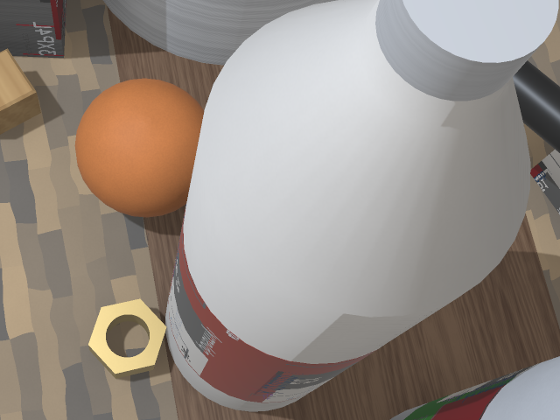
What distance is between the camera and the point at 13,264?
445 millimetres

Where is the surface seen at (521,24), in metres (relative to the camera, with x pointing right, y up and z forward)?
(0.043, 0.033, 0.162)

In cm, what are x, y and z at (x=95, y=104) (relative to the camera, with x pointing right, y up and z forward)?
(-8.5, 4.9, 42.0)

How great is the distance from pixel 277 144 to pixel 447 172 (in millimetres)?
39

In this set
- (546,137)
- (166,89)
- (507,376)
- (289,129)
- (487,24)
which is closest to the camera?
(487,24)

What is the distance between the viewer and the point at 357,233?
204mm

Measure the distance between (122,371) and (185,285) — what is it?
0.399 ft

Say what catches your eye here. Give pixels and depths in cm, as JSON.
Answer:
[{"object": "nut", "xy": [116, 317], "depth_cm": 42.8}]

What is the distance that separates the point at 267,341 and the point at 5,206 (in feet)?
0.734

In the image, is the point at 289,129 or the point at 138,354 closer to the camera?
the point at 289,129

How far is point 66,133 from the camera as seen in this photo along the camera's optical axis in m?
0.470

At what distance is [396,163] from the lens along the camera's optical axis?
0.189 m

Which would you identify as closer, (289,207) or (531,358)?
(289,207)

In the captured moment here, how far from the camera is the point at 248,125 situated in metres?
0.213

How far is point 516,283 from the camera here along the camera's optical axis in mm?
483

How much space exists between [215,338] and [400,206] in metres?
0.138

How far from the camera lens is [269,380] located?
33.7 centimetres

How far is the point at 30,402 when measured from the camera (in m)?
0.427
